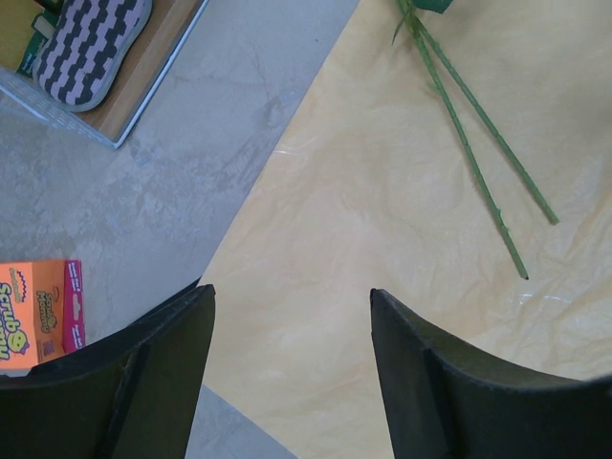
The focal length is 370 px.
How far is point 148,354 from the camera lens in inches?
3.38

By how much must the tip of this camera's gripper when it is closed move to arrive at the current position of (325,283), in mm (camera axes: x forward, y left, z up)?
(199, -21, -23)

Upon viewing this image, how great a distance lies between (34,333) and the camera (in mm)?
356

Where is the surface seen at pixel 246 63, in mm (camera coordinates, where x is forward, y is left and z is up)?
(366, 65, 167)

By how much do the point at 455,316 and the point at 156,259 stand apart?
11.56 inches

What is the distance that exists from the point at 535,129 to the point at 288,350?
29.5cm

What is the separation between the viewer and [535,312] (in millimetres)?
316

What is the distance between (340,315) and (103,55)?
0.338m

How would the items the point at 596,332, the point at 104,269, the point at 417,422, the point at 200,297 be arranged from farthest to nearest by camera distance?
1. the point at 104,269
2. the point at 596,332
3. the point at 200,297
4. the point at 417,422

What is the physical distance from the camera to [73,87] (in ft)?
1.181

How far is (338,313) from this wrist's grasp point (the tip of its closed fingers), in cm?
20.5

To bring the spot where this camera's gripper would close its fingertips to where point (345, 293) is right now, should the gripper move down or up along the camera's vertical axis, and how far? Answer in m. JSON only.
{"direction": "down", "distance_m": 0.031}

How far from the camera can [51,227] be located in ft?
1.315

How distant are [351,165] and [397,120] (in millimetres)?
58

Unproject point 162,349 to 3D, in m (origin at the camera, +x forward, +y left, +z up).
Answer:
(0.094, 0.038, -0.029)

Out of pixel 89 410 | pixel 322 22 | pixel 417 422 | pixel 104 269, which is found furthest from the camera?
pixel 104 269

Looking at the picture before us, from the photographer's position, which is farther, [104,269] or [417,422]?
[104,269]

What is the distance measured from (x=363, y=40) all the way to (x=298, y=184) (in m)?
0.146

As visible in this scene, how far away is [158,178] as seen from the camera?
1.246 ft

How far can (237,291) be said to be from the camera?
361 millimetres

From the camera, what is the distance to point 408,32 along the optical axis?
1.101ft

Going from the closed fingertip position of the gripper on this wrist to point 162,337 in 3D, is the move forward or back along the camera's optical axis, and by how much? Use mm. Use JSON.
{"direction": "back", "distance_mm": 54}

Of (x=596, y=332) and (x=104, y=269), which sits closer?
(x=596, y=332)

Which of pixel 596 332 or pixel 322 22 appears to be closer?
pixel 596 332

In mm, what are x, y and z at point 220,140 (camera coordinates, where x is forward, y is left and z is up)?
(369, 91, 92)

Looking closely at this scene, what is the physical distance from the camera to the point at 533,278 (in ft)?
1.038

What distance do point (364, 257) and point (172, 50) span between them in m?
0.283
